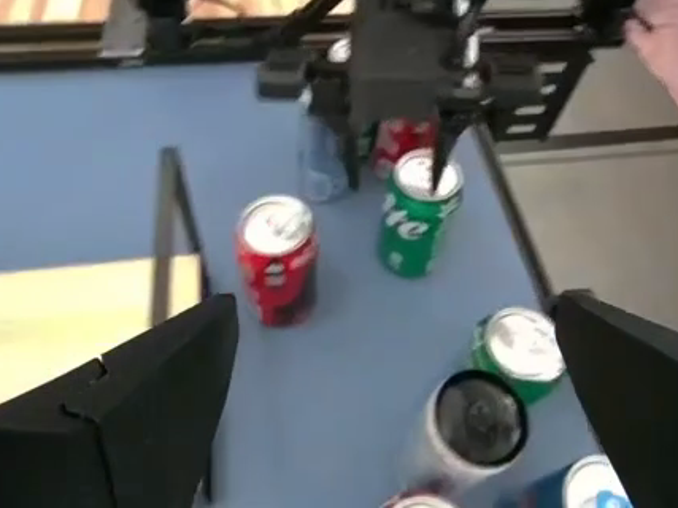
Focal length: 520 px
**Question:** How far forward must the end effector still travel before its fingertips draw even with the green can at pixel (418, 215) (inches)?
**Answer:** 12.4 inches

**Question:** How far must I translate sideways so my jaws align with the green can at pixel (418, 215) (inches)?
**Answer:** right 1.8 inches

